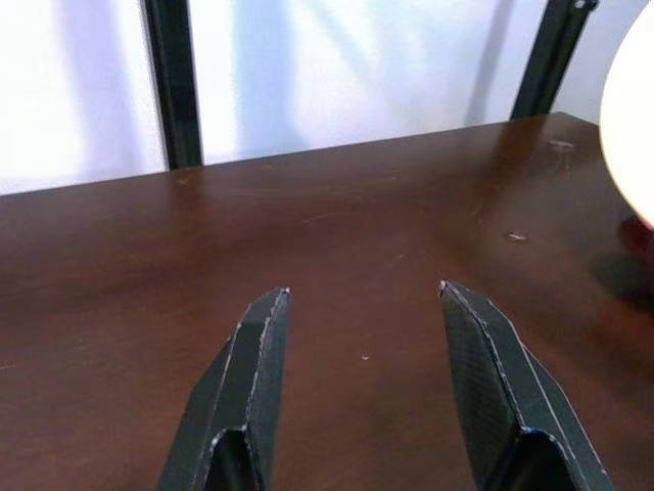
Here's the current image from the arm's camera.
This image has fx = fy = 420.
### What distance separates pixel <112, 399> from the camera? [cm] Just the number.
23

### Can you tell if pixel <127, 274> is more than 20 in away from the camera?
no

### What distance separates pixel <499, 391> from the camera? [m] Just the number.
0.07

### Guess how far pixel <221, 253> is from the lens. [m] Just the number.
0.35

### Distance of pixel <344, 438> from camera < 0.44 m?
yes

